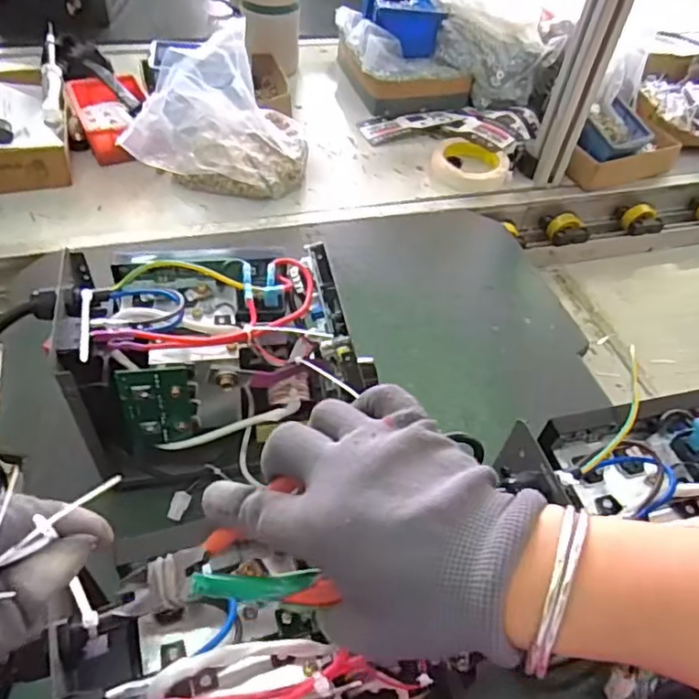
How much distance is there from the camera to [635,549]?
0.22m

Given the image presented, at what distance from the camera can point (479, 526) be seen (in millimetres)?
223

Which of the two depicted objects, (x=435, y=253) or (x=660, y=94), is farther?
(x=660, y=94)

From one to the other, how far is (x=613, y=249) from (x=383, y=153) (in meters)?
0.37

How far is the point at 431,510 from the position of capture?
8.81 inches

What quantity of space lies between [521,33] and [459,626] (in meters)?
0.92

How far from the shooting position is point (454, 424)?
568mm

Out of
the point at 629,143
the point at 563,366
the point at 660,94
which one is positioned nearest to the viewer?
the point at 563,366

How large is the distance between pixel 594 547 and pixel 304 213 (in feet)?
2.04

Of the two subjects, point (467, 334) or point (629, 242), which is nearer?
point (467, 334)

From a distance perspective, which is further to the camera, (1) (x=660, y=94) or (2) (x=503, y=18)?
(1) (x=660, y=94)

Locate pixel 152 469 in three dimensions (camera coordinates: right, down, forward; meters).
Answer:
(-0.158, 0.096, 0.479)

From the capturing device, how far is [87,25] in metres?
1.04

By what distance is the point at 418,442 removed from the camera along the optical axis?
0.25 m

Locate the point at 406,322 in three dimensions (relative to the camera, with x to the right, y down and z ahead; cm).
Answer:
(6.3, -3.0, 65.3)

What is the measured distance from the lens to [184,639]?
29.9 centimetres

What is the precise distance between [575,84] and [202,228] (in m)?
0.49

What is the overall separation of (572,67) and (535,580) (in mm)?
701

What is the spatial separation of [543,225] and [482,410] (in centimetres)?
38.4

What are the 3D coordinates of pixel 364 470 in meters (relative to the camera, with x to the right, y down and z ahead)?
(0.006, 0.048, 0.236)

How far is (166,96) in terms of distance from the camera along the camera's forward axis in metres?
0.72

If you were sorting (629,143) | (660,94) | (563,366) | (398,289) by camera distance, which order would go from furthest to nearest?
(660,94) > (629,143) > (398,289) > (563,366)

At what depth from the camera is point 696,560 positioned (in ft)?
0.69
